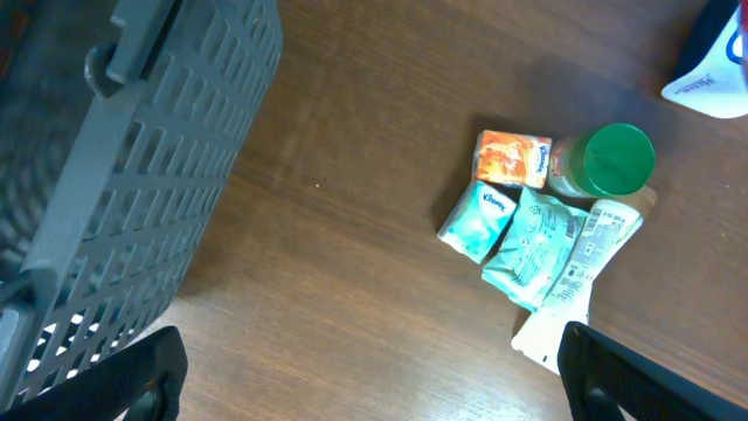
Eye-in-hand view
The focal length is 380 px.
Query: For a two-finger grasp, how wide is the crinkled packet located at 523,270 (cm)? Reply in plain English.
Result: Roughly 6.4 centimeters.
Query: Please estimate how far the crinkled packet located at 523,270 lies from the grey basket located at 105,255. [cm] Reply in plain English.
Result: The distance is about 34.7 centimeters.
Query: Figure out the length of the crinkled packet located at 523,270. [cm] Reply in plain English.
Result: around 11.3 centimeters
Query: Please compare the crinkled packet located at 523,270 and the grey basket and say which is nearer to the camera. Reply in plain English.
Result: The grey basket is the nearer one.
